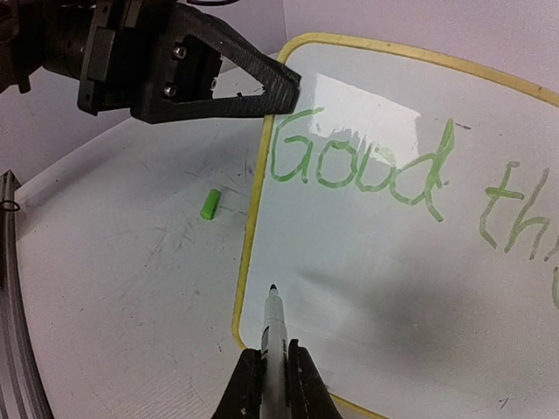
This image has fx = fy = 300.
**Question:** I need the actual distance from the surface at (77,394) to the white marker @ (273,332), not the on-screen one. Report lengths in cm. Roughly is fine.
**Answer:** About 24 cm.

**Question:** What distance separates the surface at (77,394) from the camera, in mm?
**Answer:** Roughly 202 mm from the viewpoint.

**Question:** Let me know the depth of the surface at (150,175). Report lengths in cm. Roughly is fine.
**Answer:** Its depth is about 41 cm.

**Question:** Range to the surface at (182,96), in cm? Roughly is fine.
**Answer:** Looks like 15 cm.

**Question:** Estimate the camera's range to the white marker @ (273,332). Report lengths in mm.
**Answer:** I'd say 105 mm.

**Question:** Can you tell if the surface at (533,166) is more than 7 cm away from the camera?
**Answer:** Yes

